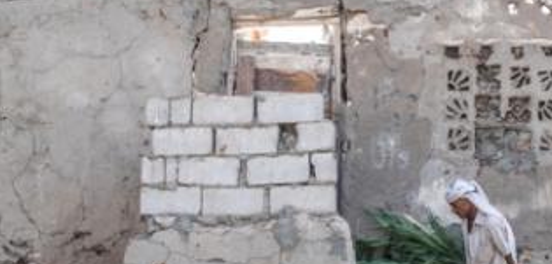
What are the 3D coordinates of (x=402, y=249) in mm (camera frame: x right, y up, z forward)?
(931, -870, 8044)

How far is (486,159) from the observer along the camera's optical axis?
8.50 meters

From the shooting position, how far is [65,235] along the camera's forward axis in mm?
8676

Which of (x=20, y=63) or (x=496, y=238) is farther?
(x=20, y=63)

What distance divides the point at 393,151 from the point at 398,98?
423 millimetres

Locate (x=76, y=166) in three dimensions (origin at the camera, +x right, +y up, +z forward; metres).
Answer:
(-1.54, -0.28, 8.74)

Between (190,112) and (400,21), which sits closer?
(190,112)

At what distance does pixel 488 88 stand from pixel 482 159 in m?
0.58

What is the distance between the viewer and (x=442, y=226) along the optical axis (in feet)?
26.8

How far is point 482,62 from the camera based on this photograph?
8.63 meters

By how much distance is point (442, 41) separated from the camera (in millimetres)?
8656

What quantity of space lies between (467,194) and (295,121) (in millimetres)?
1393

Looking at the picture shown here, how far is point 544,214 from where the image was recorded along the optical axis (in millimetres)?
8390

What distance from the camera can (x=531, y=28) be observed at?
8634mm

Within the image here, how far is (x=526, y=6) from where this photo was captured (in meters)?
8.67

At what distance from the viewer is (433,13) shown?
28.6ft

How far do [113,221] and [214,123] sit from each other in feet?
6.72

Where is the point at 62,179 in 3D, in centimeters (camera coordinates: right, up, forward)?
(-164, -37, 874)

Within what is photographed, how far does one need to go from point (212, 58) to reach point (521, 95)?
96.8 inches

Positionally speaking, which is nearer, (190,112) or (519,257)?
(190,112)

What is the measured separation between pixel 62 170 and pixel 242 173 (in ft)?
7.86
